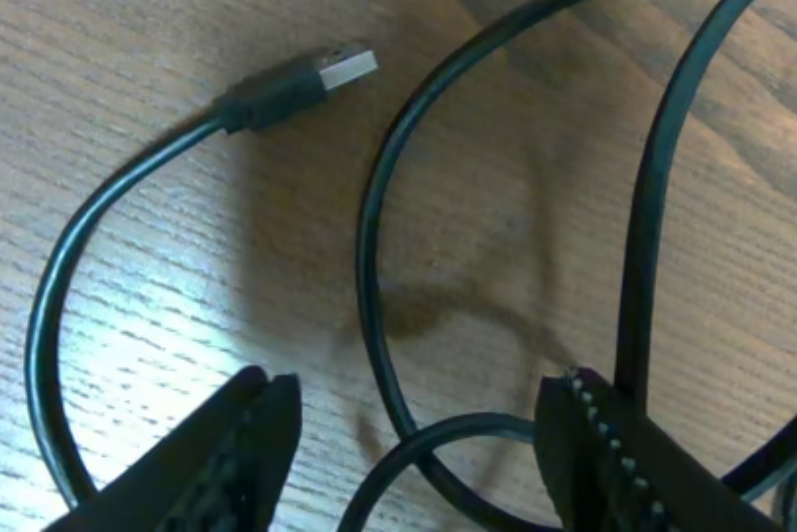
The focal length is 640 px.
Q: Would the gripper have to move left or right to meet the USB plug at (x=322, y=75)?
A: In this image, the USB plug at (x=322, y=75) sits on the gripper's left.
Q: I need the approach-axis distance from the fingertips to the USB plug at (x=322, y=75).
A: In the pointing direction, the distance still to close between the jaws and the USB plug at (x=322, y=75) is 2.7 in.
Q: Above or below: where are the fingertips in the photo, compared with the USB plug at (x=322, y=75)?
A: In the photo, the fingertips are below the USB plug at (x=322, y=75).
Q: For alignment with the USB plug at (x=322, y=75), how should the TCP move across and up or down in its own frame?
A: To center the USB plug at (x=322, y=75) on the tool axis, the gripper moves 0.8 in left and 1.2 in up.
